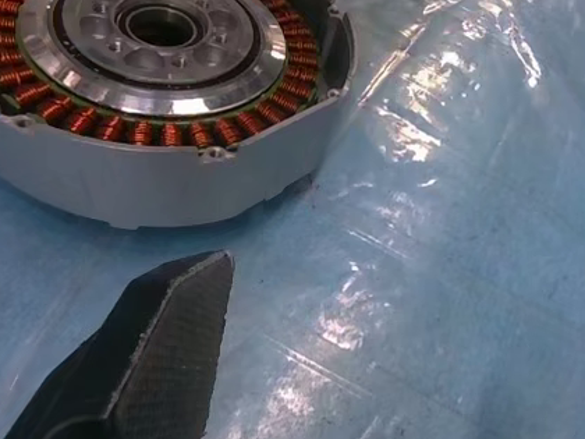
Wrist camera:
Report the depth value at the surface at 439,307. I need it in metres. 0.135 m
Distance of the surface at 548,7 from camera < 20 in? yes
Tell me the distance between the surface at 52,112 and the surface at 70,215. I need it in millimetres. 27 mm
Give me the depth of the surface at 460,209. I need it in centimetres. 15.5 cm
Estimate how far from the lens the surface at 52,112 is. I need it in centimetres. 11.7 cm
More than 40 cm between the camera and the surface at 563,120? no
